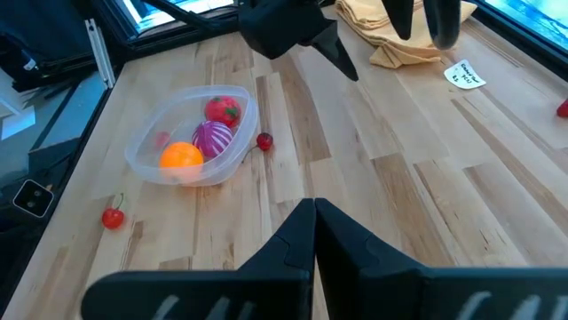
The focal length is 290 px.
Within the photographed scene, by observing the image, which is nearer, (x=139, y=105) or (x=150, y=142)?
(x=150, y=142)

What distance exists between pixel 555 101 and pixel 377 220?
28.5 centimetres

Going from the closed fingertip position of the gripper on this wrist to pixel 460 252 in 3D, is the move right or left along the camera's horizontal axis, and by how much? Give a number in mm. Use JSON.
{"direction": "right", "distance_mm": 149}

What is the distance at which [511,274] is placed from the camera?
0.116 ft

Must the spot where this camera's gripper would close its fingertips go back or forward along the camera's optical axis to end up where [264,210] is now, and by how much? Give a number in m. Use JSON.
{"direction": "forward", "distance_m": 0.232}

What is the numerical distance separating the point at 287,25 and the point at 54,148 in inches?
19.69

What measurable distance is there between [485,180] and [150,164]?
0.423m

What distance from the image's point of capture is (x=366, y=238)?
0.240 ft

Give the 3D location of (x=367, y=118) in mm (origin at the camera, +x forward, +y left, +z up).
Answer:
(407, -111, 60)

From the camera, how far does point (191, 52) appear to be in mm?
654

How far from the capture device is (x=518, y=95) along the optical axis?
1.248 feet

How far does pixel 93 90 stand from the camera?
0.625m

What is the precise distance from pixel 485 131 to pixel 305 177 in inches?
8.98

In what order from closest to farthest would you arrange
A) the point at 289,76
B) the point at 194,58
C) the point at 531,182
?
1. the point at 531,182
2. the point at 289,76
3. the point at 194,58

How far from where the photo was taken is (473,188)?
1.005ft

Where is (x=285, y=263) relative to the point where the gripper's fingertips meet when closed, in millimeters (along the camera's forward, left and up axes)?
(-48, 11, -3)

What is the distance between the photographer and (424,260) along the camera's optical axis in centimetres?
26.9

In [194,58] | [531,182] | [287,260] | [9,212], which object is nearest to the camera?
[287,260]

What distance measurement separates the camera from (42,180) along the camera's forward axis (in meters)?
0.425

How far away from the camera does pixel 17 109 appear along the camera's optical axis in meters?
0.638

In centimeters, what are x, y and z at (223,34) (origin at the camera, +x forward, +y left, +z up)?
(68.5, 15.7, 30.1)

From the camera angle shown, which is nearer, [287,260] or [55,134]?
[287,260]

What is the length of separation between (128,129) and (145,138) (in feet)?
0.374

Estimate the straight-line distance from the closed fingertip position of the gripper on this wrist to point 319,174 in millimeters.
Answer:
251

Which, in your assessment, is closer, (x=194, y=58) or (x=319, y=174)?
(x=319, y=174)

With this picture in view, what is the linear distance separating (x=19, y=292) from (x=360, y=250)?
44.3cm

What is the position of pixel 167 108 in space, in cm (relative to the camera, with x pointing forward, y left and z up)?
(44.7, 18.9, 8.2)
